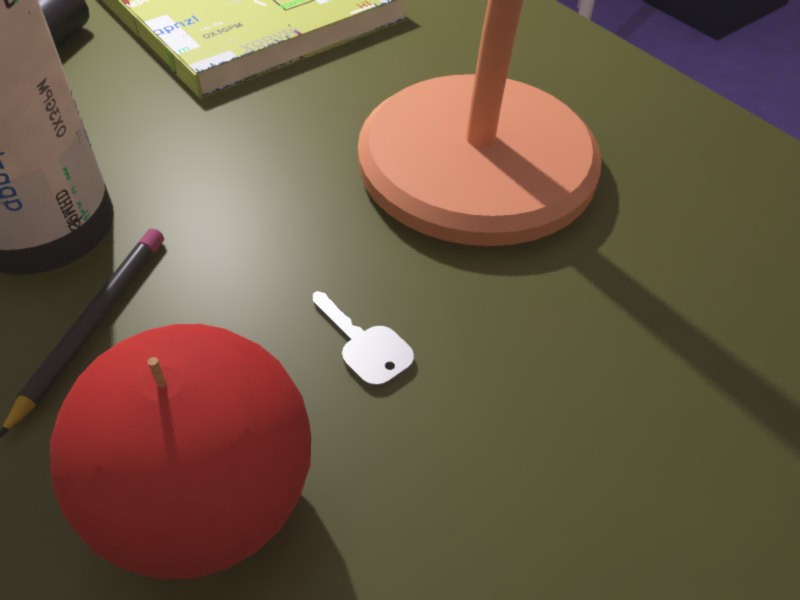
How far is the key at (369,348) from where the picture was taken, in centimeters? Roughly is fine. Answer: 28 cm.
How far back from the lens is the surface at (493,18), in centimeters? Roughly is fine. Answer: 29 cm.
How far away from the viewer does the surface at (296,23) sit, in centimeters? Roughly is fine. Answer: 41 cm.
